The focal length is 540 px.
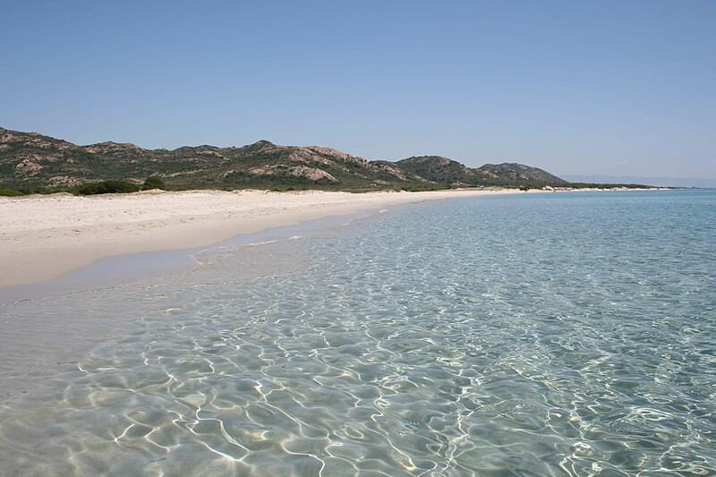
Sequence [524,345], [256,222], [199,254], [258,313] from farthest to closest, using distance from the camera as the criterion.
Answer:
[256,222]
[199,254]
[258,313]
[524,345]

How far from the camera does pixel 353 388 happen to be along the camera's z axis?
20.1ft

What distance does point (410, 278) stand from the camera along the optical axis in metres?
13.1

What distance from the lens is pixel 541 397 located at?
5867 millimetres

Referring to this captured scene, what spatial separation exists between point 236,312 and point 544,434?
6037mm

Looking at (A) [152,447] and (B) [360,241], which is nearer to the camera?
(A) [152,447]

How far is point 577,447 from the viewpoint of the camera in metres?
4.78

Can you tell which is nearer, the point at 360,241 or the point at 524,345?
the point at 524,345

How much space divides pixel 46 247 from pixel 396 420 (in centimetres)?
1579

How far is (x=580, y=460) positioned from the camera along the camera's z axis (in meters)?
4.57

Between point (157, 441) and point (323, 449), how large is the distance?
1487 millimetres

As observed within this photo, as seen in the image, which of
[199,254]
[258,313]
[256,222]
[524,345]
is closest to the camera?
[524,345]

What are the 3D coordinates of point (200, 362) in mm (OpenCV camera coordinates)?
(-2039, 1606, 6910)

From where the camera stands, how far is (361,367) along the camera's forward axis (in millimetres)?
6867

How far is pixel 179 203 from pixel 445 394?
1493 inches

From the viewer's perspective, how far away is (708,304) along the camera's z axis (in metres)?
10.1

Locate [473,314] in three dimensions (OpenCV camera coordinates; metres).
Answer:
(2.04, 1.35, 9.49)

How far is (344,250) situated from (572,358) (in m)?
12.1

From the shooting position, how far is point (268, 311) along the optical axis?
9.69 meters

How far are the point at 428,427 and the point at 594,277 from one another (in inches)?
377

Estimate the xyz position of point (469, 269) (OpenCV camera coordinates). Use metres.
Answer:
(3.00, 0.84, 14.42)

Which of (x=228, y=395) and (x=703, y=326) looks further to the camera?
(x=703, y=326)

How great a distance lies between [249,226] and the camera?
2816 centimetres
